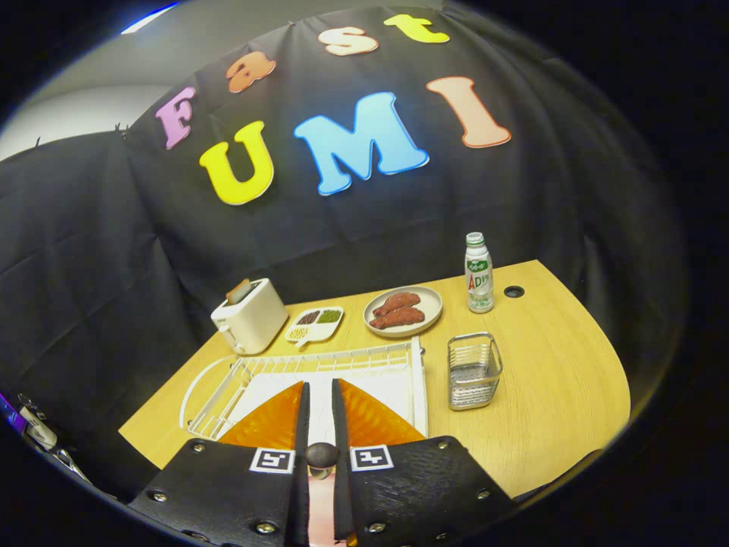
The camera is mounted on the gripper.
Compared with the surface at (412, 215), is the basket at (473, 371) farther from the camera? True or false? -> false
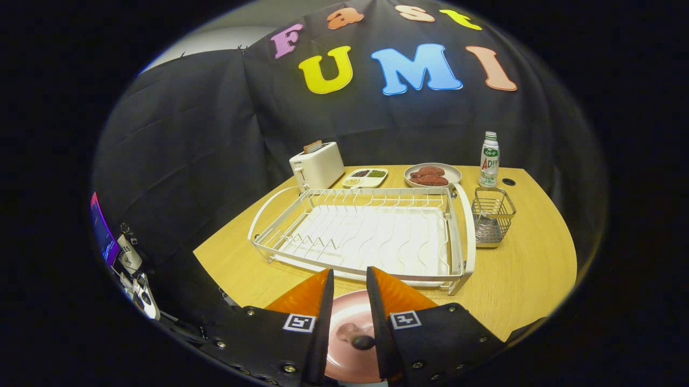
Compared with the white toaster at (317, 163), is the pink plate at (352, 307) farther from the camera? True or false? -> false
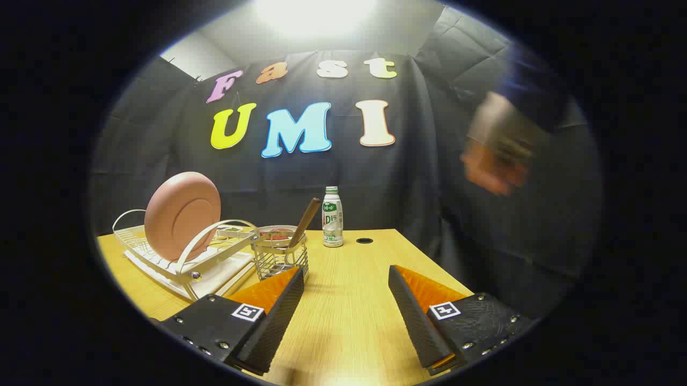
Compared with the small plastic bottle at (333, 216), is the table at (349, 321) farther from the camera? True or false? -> false
